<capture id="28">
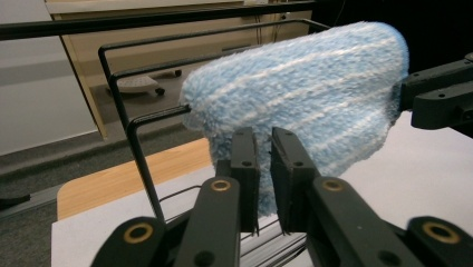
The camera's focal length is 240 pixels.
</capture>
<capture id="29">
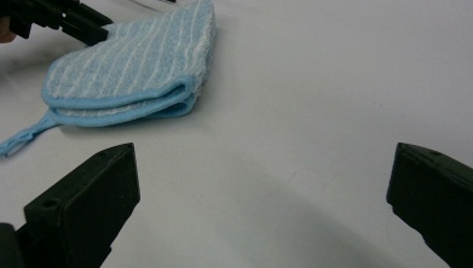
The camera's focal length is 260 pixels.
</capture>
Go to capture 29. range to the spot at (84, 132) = 21.9 centimetres.
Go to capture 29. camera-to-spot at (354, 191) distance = 14.5 centimetres.
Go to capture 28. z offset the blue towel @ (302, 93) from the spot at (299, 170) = 6.2 centimetres.
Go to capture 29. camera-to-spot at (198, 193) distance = 16.2 centimetres.
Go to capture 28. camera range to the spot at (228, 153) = 11.6 centimetres.
